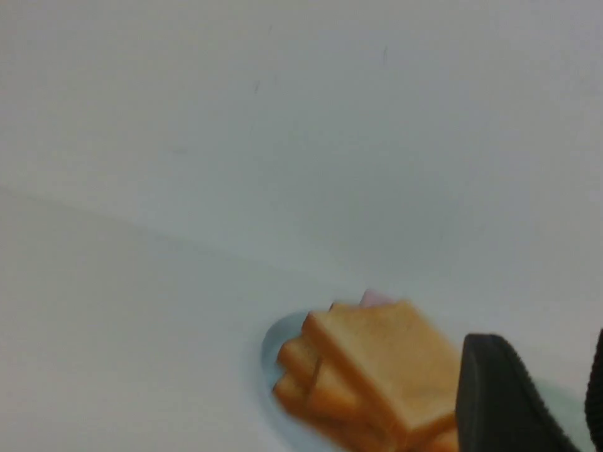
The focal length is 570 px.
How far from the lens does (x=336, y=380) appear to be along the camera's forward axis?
1.312ft

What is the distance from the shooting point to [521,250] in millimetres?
618

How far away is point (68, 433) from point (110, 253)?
0.656ft

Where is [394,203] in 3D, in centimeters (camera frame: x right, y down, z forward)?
(9.5, -2.3, 57.5)

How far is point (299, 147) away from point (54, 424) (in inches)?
12.25

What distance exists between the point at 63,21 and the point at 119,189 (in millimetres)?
148

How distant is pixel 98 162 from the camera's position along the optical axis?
521 mm

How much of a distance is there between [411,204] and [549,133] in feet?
0.509

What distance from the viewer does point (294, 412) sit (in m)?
0.405

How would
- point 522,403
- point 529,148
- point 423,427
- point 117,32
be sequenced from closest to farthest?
point 522,403 < point 423,427 < point 117,32 < point 529,148

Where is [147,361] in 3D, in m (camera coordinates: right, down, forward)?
(-0.107, 0.095, 0.404)

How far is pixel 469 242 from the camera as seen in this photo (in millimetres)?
606

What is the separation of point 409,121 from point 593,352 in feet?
1.329

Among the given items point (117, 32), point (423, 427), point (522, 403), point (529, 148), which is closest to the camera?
point (522, 403)

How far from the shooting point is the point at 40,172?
520 millimetres

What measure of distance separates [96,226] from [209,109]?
150 mm

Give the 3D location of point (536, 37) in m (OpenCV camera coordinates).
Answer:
(0.216, -0.173, 0.515)

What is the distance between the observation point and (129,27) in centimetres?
47.4

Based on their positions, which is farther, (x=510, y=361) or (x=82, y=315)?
(x=82, y=315)

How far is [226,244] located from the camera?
0.573 metres

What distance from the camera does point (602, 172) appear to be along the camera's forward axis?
1.932ft

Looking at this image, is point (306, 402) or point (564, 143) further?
point (564, 143)

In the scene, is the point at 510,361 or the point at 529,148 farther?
the point at 529,148
